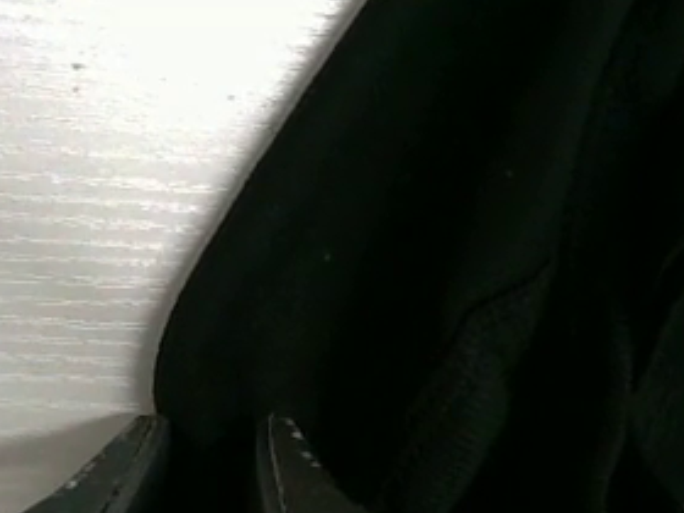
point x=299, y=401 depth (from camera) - 15.3 centimeters
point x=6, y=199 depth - 13.4 centimeters
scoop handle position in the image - no scoop handle in view
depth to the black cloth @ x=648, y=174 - 17.5 centimeters
